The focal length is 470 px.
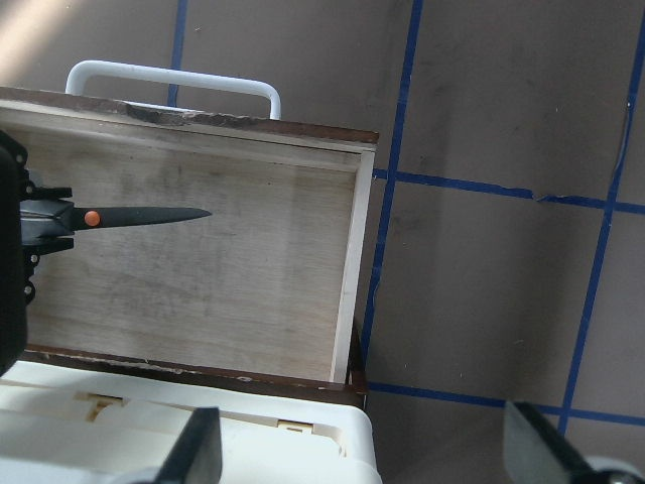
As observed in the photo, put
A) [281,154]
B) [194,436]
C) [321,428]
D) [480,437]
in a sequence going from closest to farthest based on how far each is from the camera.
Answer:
1. [194,436]
2. [321,428]
3. [281,154]
4. [480,437]

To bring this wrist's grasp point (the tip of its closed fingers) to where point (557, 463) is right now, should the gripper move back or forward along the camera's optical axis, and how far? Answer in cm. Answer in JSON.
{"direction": "back", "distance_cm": 4.9}

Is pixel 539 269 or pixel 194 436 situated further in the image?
pixel 539 269

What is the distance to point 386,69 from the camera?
0.482 metres

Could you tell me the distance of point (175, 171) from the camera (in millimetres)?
387

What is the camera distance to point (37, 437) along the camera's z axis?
0.238 metres

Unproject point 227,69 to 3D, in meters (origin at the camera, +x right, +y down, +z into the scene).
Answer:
(-0.101, -0.182, 0.487)

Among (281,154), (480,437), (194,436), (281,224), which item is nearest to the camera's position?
(194,436)

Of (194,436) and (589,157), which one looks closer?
(194,436)

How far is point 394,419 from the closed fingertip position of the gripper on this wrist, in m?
0.399

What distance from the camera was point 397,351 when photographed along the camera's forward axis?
0.518m

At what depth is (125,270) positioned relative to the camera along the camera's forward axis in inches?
15.23

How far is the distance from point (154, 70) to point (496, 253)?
1.227 feet

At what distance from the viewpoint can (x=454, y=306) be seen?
1.674 ft

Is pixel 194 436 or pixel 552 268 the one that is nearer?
pixel 194 436

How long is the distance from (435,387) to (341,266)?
227 mm

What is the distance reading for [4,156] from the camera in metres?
0.229

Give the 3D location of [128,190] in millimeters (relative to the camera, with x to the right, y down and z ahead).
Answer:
(-162, -45, 388)

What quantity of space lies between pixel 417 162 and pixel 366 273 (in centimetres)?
13.0

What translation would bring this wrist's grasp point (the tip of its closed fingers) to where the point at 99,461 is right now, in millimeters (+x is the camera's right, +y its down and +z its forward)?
(-122, 49, 68)

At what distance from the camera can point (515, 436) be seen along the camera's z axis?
0.136 metres

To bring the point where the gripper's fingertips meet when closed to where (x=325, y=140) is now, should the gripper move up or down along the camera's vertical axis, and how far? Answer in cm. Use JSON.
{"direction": "up", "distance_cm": 12.8}

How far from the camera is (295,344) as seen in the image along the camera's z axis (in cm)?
38.8

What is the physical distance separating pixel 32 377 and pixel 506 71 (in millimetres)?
489

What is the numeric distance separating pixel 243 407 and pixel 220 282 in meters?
0.127

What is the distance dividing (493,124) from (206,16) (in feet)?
1.040

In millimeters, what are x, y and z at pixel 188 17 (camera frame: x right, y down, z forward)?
(-139, -233, 482)
